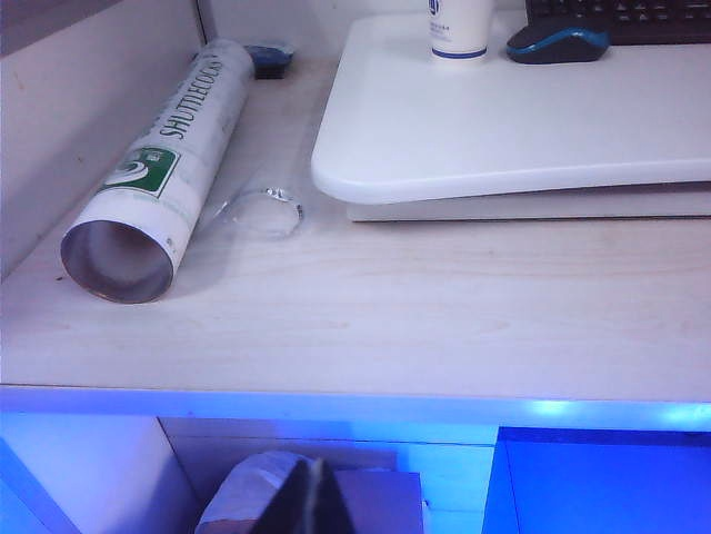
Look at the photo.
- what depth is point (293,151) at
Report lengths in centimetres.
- 49.2 centimetres
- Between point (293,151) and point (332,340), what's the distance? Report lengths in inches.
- 10.0 inches
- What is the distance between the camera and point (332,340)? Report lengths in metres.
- 0.299 metres
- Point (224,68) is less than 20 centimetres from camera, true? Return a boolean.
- false
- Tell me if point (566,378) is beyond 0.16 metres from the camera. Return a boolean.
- true
